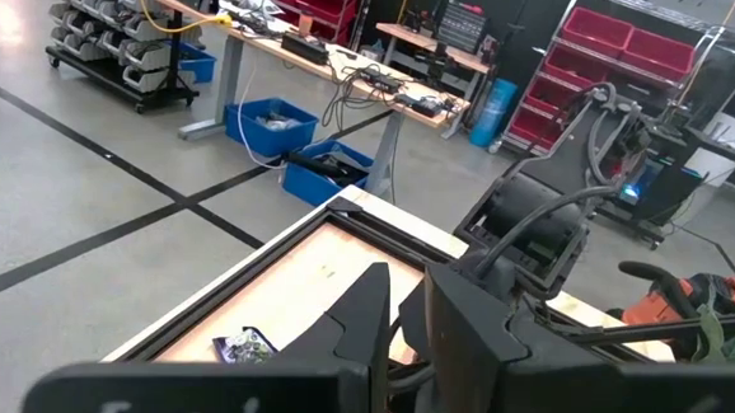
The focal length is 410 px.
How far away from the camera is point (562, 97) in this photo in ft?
13.361

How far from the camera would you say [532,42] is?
162.43 inches

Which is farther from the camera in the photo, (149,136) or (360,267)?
(149,136)

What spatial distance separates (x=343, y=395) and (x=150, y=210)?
221.6 centimetres

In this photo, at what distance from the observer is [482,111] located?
4.359 metres

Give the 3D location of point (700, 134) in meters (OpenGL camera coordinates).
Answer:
(2.661, 0.580, -3.242)

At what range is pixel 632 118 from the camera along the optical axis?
404 mm

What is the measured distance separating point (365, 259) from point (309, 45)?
1741 millimetres

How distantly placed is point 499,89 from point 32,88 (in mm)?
3835

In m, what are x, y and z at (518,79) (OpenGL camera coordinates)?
(1.559, 1.315, -4.247)

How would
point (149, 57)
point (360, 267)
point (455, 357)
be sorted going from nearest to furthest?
1. point (455, 357)
2. point (360, 267)
3. point (149, 57)

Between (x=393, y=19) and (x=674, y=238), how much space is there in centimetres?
368.8

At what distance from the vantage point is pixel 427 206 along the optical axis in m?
2.910

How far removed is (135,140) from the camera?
2470 millimetres

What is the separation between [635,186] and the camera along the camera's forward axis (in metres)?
3.668

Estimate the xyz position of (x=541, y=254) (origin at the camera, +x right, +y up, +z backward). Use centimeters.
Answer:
(12.6, -3.5, -29.6)

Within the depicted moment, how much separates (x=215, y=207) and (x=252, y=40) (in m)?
0.900

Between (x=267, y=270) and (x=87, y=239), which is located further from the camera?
(x=87, y=239)

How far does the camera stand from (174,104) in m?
3.050

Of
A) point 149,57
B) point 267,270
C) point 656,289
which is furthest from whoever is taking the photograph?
point 149,57

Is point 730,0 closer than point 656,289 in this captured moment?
No

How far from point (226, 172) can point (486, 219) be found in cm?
238.8

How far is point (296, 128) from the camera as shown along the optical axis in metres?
2.822
